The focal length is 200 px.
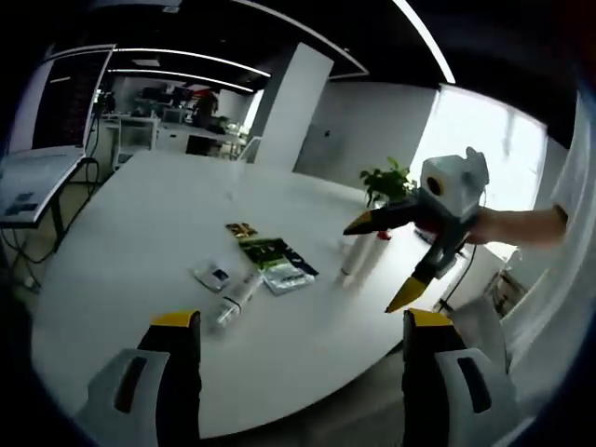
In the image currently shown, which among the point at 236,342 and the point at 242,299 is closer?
the point at 236,342

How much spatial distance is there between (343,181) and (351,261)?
118.41 inches

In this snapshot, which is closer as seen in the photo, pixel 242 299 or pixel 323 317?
pixel 242 299

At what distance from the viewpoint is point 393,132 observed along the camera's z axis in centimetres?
249.1

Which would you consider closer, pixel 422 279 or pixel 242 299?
pixel 422 279

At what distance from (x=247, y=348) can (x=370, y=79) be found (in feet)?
12.781

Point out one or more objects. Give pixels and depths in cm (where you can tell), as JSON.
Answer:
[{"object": "white tube", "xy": [355, 254], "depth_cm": 36.3}, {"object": "round white table", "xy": [140, 214], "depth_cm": 34.3}, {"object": "green sachet pack", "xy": [277, 261], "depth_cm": 39.4}, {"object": "small flat packet", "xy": [213, 276], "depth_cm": 29.3}, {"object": "clear bottle", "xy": [237, 300]}]

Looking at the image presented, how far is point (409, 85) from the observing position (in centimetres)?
216.1

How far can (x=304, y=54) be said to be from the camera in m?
2.209

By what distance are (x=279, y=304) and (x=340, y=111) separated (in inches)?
147.66

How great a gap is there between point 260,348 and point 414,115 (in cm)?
311.1

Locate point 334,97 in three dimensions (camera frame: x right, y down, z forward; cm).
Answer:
(64.8, -250.6, 331.9)

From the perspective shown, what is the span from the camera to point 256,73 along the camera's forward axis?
14.589 ft

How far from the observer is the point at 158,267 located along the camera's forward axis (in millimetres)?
254

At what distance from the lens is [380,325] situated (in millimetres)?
313

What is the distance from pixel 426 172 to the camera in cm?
18.6

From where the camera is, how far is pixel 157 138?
164.7cm

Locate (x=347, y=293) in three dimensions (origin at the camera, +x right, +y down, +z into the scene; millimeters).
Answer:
(92, 143, 376)
